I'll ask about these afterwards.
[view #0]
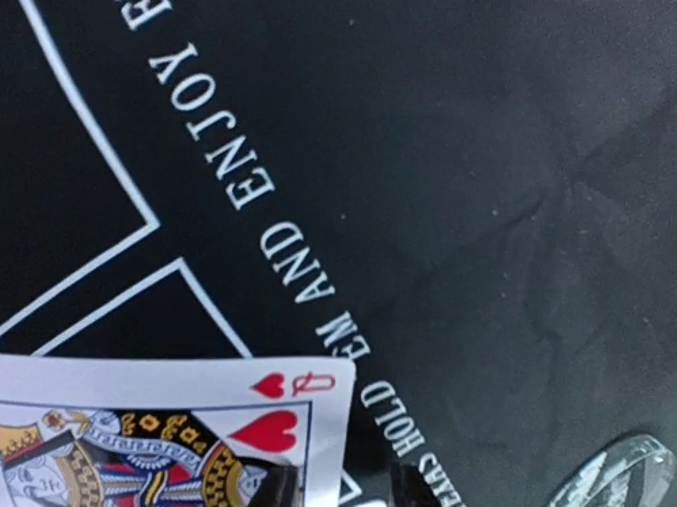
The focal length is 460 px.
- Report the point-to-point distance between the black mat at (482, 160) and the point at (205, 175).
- Roughly 4.9 cm in a straight line.
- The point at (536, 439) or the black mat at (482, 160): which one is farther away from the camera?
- That would be the point at (536, 439).
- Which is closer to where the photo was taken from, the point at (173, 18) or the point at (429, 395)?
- The point at (173, 18), it seems.
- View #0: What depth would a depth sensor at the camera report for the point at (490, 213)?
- 8.5 cm or so.
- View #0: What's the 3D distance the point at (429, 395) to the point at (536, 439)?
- Approximately 4.1 cm.
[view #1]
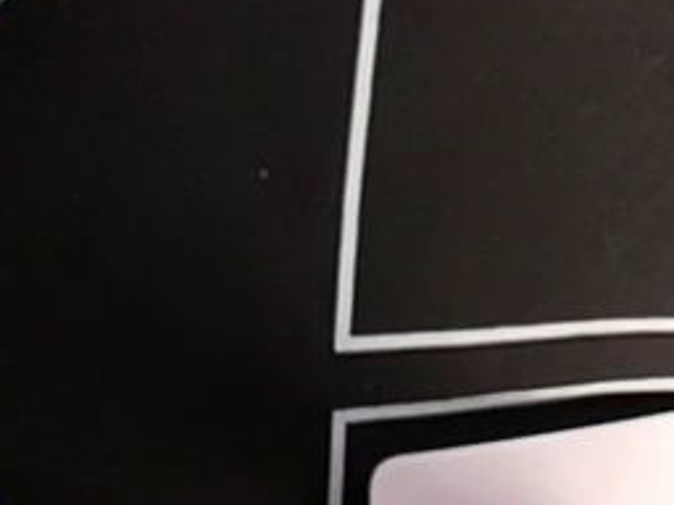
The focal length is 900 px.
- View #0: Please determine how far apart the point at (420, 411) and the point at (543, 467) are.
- About 5.2 cm apart.
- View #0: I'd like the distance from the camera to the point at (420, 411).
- 9.5 cm or so.
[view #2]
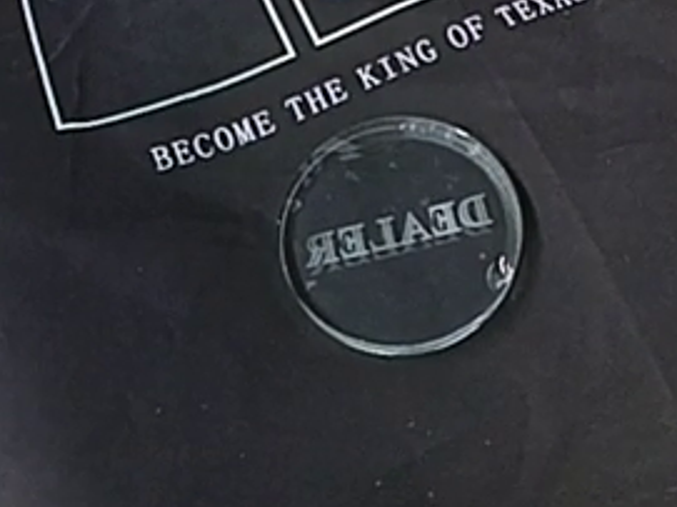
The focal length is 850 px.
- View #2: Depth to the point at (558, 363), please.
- 19.9 cm or so.
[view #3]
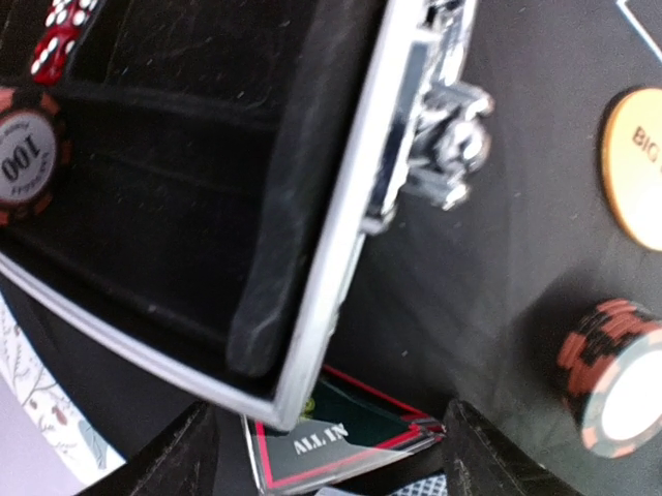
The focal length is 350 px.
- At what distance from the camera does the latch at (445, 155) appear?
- Approximately 5.0 cm.
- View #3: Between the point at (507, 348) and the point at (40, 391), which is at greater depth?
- That's the point at (40, 391).
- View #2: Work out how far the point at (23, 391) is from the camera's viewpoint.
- About 20.5 cm from the camera.
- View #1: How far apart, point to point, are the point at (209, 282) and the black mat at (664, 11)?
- 5.5 cm
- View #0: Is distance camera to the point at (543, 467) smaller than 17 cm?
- yes
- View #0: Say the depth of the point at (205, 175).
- 7.1 cm or so.
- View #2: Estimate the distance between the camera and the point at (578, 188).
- Looks like 21.3 cm.
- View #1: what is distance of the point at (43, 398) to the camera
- I'd estimate 8.0 cm.
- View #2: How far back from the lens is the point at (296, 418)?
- Estimated at 20.2 cm.
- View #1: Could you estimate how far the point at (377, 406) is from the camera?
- Somewhere near 9.1 cm.
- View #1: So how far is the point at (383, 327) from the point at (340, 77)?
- Straight line: 2.5 cm.
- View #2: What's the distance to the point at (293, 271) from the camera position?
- The camera is 21.3 cm from the point at (293, 271).
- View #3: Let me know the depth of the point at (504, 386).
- The point at (504, 386) sits about 8.9 cm away.
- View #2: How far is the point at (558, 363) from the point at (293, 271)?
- I get 6.9 cm.
